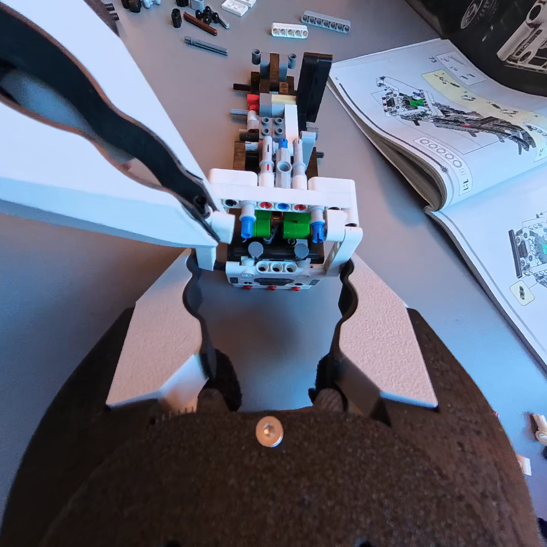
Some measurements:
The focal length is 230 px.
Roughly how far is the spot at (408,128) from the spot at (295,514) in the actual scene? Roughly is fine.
0.26 meters.

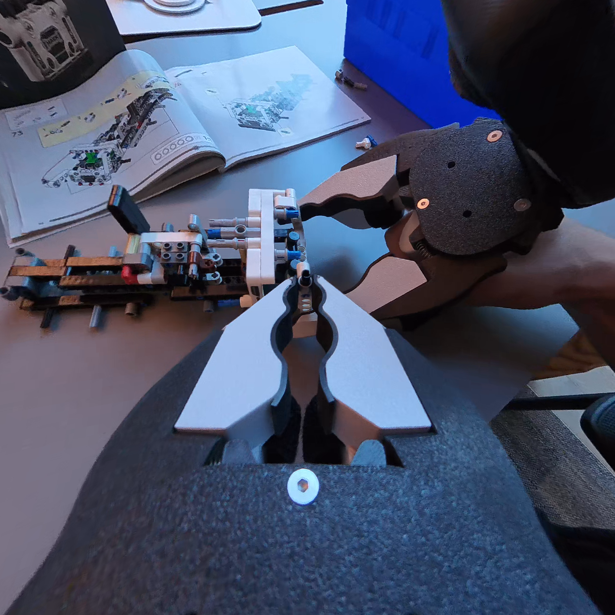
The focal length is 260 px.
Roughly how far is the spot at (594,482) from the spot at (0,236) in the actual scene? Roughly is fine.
1.48 meters.

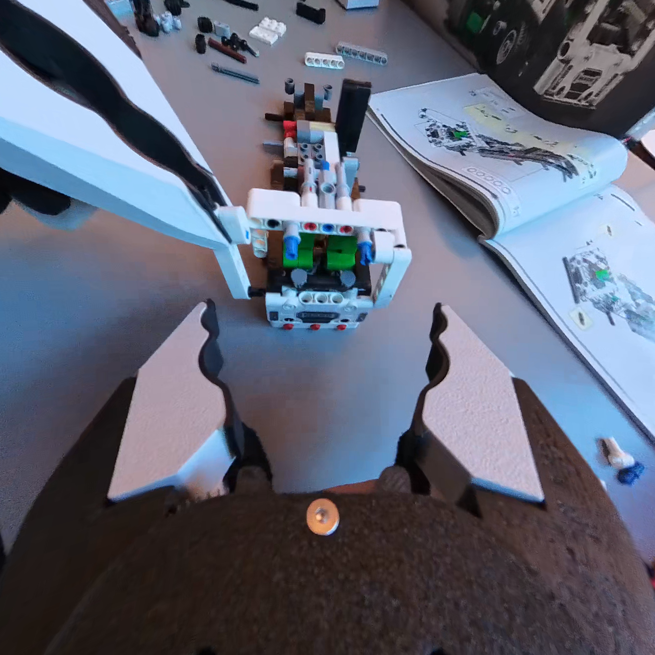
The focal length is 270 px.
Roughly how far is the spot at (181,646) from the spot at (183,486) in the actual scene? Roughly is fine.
0.03 meters.

